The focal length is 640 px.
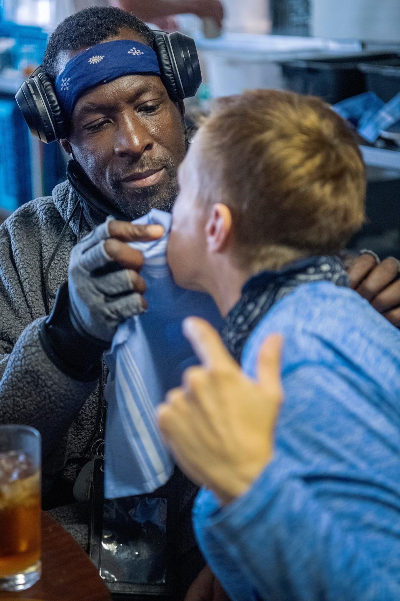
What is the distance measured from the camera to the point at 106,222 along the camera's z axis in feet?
3.30

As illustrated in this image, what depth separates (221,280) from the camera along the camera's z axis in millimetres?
946

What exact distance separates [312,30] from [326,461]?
94.0 inches

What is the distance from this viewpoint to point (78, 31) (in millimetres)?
1463

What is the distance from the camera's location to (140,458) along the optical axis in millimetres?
973

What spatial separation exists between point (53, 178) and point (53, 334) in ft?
10.4

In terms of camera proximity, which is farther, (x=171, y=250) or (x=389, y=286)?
(x=389, y=286)

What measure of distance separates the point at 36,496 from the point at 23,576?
104 millimetres

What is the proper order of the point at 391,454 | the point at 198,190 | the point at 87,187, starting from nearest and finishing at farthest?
the point at 391,454
the point at 198,190
the point at 87,187

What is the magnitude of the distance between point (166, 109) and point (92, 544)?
0.95m

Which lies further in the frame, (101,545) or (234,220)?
(101,545)

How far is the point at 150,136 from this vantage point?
1.44 m

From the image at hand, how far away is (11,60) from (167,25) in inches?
75.6

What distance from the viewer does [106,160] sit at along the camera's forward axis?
1.45m

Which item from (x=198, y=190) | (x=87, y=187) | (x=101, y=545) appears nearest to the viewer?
(x=198, y=190)

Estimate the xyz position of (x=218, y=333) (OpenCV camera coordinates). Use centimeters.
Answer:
(3, 6, 110)

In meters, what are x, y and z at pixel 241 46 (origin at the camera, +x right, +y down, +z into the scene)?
(0.20, -1.24, 3.13)

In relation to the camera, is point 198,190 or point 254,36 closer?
point 198,190

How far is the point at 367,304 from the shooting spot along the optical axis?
928 millimetres

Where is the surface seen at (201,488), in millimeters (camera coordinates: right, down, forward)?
(3, 325, 1104)

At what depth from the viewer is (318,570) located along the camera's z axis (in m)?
0.65

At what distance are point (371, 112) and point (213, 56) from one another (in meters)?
0.83

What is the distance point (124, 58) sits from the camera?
140 cm
